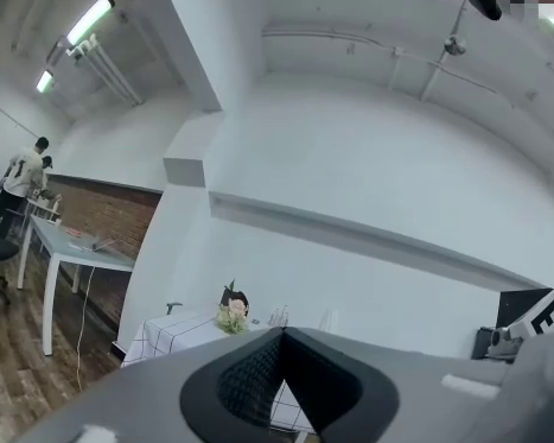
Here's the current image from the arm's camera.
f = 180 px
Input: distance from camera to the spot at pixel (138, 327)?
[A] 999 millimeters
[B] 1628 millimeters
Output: A
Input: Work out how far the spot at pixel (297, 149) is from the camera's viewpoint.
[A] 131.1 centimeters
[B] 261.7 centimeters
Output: A
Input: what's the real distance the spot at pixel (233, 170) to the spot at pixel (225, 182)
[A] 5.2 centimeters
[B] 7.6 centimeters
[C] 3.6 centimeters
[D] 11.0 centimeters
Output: D
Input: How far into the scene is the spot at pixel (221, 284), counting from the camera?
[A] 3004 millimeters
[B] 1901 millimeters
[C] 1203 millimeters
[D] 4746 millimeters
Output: C
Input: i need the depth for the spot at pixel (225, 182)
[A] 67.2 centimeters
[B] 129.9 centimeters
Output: B
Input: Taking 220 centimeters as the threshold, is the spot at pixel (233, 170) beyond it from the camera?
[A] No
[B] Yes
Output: A
